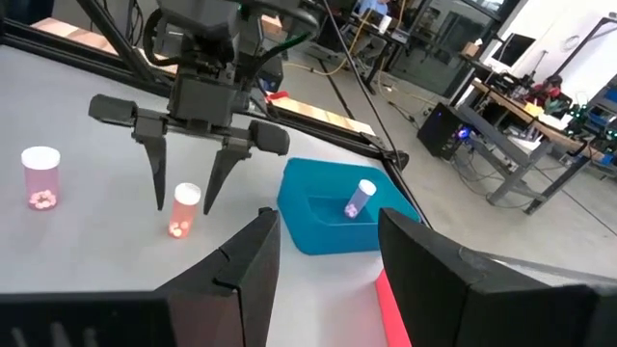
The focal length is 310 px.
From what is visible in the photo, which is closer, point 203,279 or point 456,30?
point 203,279

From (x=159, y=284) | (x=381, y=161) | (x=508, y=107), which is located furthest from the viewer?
(x=508, y=107)

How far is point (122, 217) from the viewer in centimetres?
33.1

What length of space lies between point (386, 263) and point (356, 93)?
153.04 inches

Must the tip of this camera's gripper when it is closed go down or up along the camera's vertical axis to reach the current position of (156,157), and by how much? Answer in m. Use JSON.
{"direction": "up", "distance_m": 0.030}

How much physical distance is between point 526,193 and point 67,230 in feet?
11.047

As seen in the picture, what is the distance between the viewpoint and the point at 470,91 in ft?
11.543

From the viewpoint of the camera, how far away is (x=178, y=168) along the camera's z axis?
42.6cm

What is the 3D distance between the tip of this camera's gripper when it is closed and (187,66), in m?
0.227

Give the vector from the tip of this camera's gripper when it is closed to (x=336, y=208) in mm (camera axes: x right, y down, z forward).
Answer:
(37, 43, 390)

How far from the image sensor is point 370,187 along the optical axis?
1.531ft

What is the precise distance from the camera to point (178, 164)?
17.05 inches

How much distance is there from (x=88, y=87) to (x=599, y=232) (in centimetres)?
447.0

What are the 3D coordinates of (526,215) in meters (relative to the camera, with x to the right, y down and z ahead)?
(2.053, 0.424, 2.887)

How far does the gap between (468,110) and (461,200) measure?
1.112m

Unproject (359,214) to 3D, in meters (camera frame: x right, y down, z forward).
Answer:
(0.085, 0.072, 0.507)

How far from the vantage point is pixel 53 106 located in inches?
16.50

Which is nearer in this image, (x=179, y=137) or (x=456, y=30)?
(x=179, y=137)

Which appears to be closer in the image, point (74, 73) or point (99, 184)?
point (99, 184)

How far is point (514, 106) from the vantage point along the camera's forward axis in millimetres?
2839

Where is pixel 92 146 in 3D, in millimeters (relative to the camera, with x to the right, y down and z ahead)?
(-271, -29, 391)

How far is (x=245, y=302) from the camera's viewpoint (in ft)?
0.212

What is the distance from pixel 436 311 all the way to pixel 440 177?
300.9 cm

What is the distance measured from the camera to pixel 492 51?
354.7 cm

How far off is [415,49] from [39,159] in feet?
15.715

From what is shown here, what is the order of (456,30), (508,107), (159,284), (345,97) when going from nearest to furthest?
(159,284), (508,107), (345,97), (456,30)

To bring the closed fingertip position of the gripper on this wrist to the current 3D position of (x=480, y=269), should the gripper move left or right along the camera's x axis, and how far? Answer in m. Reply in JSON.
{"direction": "right", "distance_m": 0.025}
